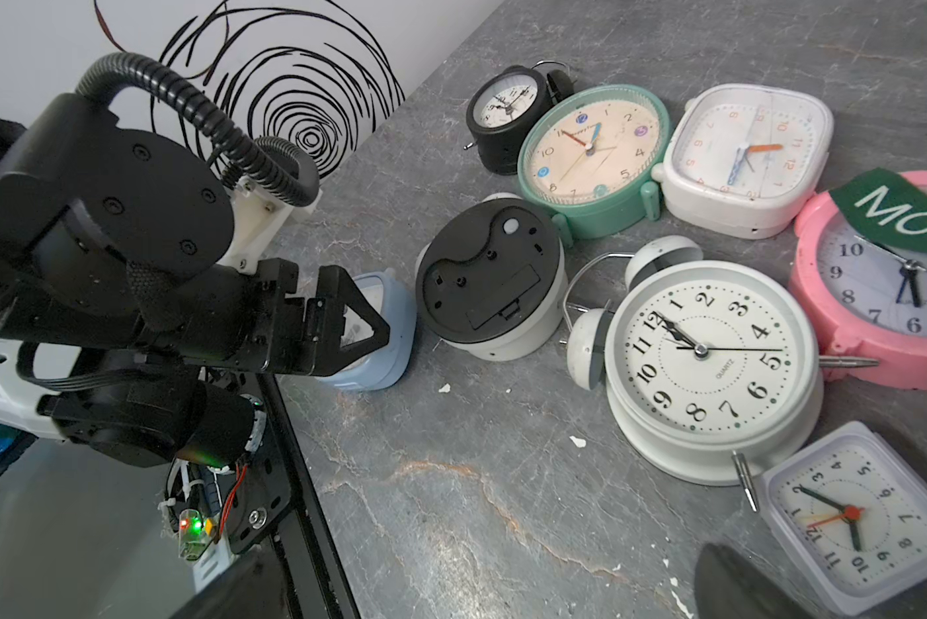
<question>Would nudging the pink clock at (925,292) rightward in the camera's view give it more room from the blue alarm clock at (398,342)?
(1) yes
(2) no</question>
<answer>1</answer>
<question>Horizontally in the camera view, the space between the blue alarm clock at (398,342) and the pink clock at (925,292) lies on which side of the pink clock at (925,292), right or left?
(1) left
(2) right</question>
<answer>1</answer>
